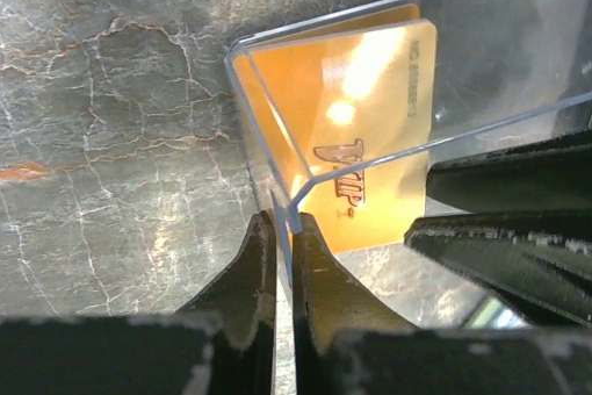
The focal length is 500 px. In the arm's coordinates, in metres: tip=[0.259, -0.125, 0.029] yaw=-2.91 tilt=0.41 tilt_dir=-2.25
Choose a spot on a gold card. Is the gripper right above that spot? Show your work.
Gold card: pixel (346, 83)
Spot straight below the gripper: (269, 186)
Offset right in the picture ≈ 0.025 m
Offset up in the picture ≈ 0.034 m
Picture right, in the arm's axes = (cos(yaw), sin(yaw)) = (cos(-2.91), sin(-2.91)) = (-0.973, -0.230)
Picture up, in the arm's axes = (-sin(yaw), cos(yaw)) = (0.230, -0.973)
Move = offset right × picture right + offset up × picture up = 0.025 × (-0.973, -0.230) + 0.034 × (0.230, -0.973) = (-0.017, -0.039) m
Target = tip + move = (0.259, -0.125) + (-0.017, -0.039) = (0.242, -0.164) m
Length of the move = √((-0.017)² + (-0.039)²) = 0.043 m
Lined up (within 0.02 m)? 0.043 ≥ 0.02, so no
